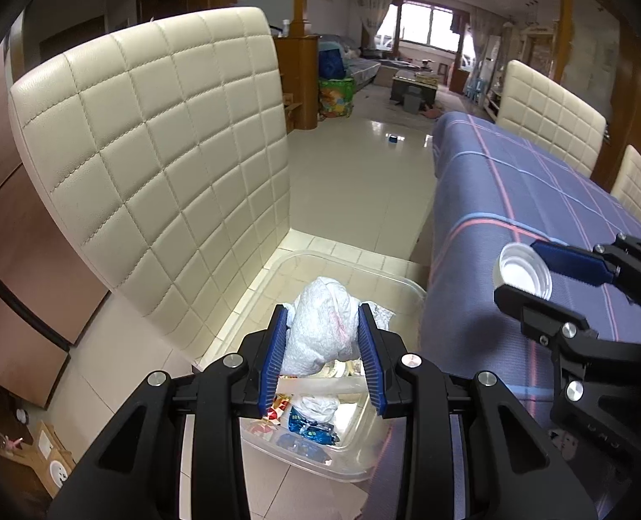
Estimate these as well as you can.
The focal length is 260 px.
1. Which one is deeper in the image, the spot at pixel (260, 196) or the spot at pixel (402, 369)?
The spot at pixel (260, 196)
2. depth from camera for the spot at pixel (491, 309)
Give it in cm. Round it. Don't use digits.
Fifteen centimetres
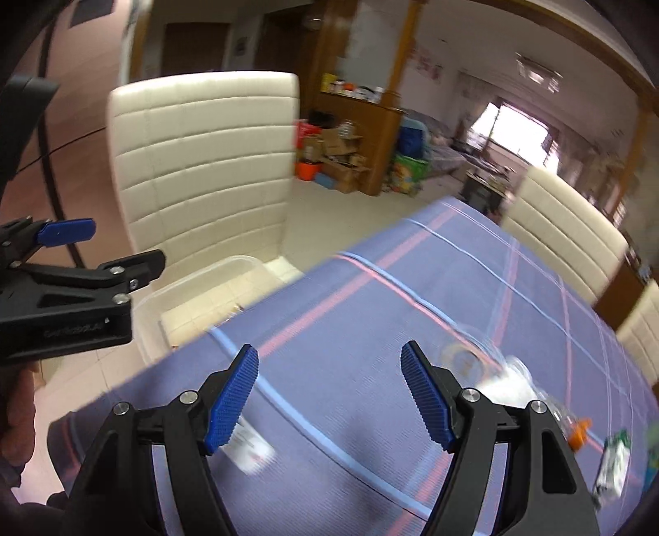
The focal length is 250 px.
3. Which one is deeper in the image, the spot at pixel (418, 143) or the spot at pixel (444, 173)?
The spot at pixel (444, 173)
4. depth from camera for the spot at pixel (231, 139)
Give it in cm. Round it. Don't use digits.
Forty-one centimetres
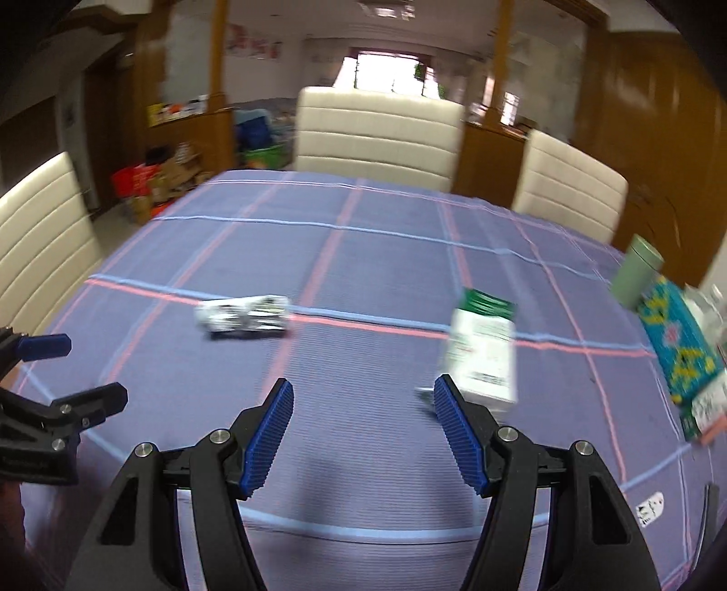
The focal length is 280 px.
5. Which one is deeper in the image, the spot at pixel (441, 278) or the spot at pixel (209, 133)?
The spot at pixel (209, 133)
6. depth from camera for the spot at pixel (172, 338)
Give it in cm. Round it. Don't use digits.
Twenty centimetres
